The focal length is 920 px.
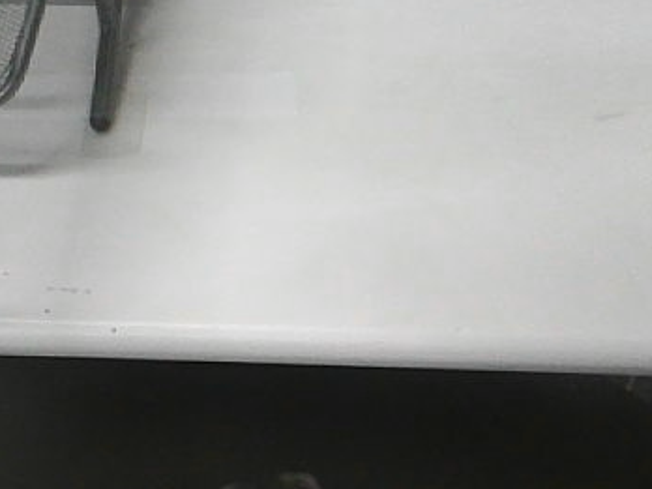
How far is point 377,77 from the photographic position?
47.0 centimetres

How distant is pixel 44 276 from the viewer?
0.407 m

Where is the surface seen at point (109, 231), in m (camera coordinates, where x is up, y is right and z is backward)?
(0.006, -0.100, -0.420)

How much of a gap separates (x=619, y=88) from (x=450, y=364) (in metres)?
0.169

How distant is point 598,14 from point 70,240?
0.289 meters

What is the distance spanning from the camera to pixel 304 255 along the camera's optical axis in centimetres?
41.3

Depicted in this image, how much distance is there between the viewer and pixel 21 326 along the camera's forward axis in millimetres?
393

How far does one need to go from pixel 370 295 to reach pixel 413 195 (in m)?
0.056

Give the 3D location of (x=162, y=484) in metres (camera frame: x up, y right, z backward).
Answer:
(-0.267, -0.182, -1.006)

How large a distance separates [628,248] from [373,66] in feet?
0.502

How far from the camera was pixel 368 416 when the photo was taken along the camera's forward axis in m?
0.990

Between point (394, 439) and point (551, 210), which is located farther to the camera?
point (394, 439)

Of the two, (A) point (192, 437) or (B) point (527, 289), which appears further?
(A) point (192, 437)

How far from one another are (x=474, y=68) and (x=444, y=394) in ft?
1.850

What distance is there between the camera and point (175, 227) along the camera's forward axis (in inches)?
16.57

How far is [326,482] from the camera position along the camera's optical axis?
960 millimetres

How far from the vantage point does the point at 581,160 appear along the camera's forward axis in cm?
44.1

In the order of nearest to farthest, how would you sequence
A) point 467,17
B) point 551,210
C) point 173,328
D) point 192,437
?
point 173,328
point 551,210
point 467,17
point 192,437

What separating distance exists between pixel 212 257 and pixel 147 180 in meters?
0.055

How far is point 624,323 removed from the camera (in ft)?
1.294

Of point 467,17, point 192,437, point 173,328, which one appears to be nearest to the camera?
point 173,328

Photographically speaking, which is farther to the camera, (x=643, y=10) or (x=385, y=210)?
(x=643, y=10)

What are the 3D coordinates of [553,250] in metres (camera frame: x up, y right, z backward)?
(-0.003, 0.099, -0.414)
